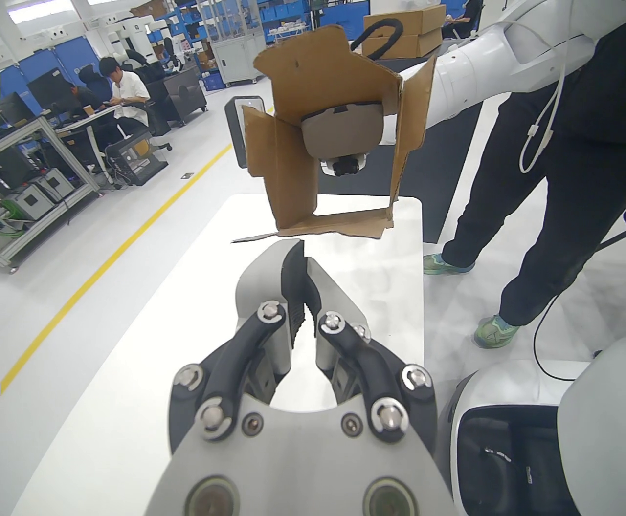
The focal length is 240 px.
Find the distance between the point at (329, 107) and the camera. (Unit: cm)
Depth: 15.2 cm.

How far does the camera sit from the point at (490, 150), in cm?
About 71.7 cm.

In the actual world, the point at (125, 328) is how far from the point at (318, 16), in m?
About 6.526 m apart.

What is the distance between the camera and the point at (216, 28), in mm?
The camera is 4216 mm from the point at (216, 28).

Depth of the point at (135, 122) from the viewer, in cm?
It's 257.4 cm away.

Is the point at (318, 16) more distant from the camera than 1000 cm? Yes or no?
No.

